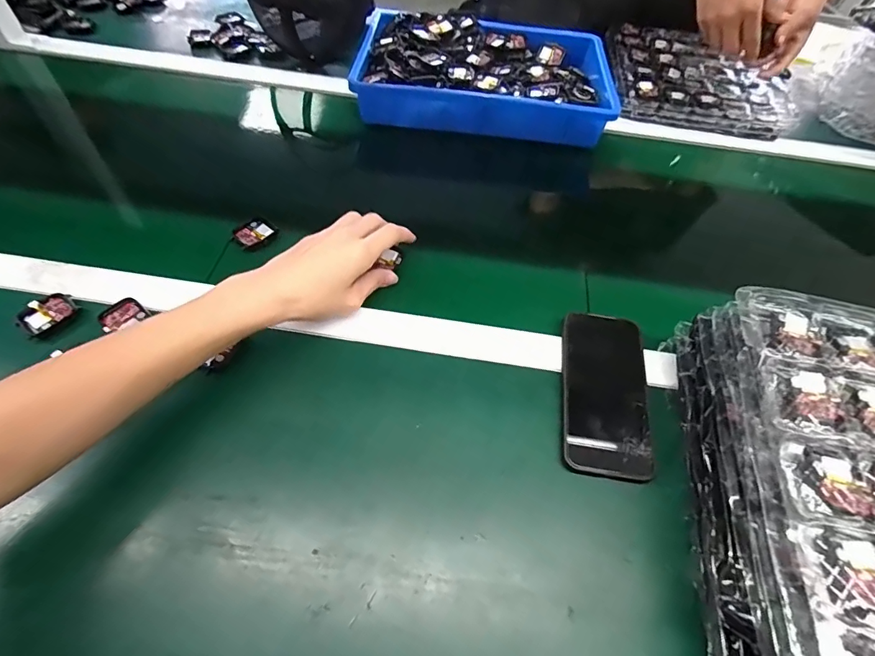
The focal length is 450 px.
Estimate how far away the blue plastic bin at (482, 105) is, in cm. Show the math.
Edge pixels: (351, 69), (619, 100)
True span across the view ≈ 41.2 cm
Span in the image = √((619 − 351)² + (100 − 69)²) = 270 px
Depth = focal length × true span ÷ span in the image = 450 × 41.2 ÷ 270 = 68.7 cm
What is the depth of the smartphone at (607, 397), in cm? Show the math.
Edge pixels: (607, 317), (607, 477)
True span across the view ≈ 15.0 cm
Span in the image = 477 − 317 = 160 px
Depth = focal length × true span ÷ span in the image = 450 × 15.0 ÷ 160 = 42.2 cm
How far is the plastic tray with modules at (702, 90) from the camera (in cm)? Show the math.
Edge pixels: (612, 68), (792, 97)
True span across the view ≈ 31.5 cm
Span in the image = √((792 − 612)² + (97 − 68)²) = 182 px
Depth = focal length × true span ÷ span in the image = 450 × 31.5 ÷ 182 = 77.9 cm
